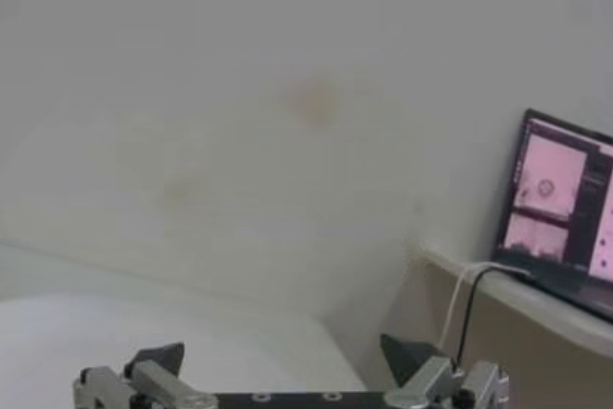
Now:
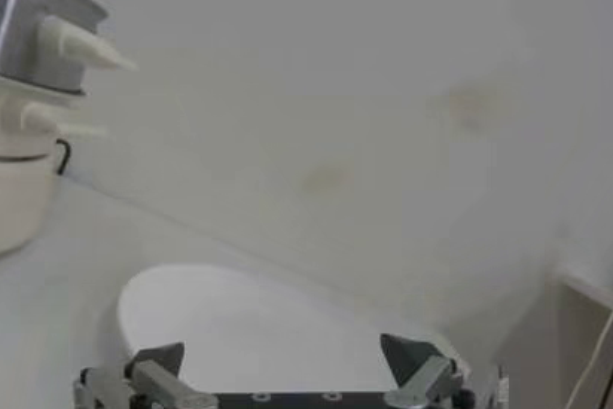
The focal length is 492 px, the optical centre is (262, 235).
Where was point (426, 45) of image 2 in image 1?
[262, 48]
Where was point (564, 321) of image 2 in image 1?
[432, 294]
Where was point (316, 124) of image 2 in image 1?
[166, 135]
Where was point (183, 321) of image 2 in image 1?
[8, 358]
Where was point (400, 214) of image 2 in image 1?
[264, 214]
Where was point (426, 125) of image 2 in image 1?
[275, 125]
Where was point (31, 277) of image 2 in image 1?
out of view
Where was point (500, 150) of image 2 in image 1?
[349, 141]
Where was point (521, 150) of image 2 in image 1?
[368, 139]
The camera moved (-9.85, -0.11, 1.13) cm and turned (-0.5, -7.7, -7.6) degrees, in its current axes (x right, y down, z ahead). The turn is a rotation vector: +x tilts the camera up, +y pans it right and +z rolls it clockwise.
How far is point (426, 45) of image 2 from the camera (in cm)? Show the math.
In image 1: (262, 48)
Lens distortion: small
Without the rotation = (262, 48) rotated by (0.5, 7.7, 7.6) degrees = (354, 47)
Disparity in x = 354 − 426 = -72 px
Pixels from centre = 354 − 262 = 92 px
Depth = (focal length × move right − pixels from centre × move ahead) / disparity = (492 × (-9.85) − 92 × 1.13) / (-72) = (-4846.2 − 103.96) / (-72) = -4950.16 / (-72) = 68.8 cm
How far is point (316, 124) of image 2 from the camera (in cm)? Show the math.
In image 1: (166, 135)
Lens distortion: small
Without the rotation = (166, 135) rotated by (0.5, 7.7, 7.6) degrees = (247, 125)
Disparity in x = 247 − 316 = -69 px
Pixels from centre = 247 − 262 = -15 px
Depth = (focal length × move right − pixels from centre × move ahead) / disparity = (492 × (-9.85) − (-15) × 1.13) / (-69) = (-4846.2 − (-16.95)) / (-69) = -4829.25 / (-69) = 70.0 cm
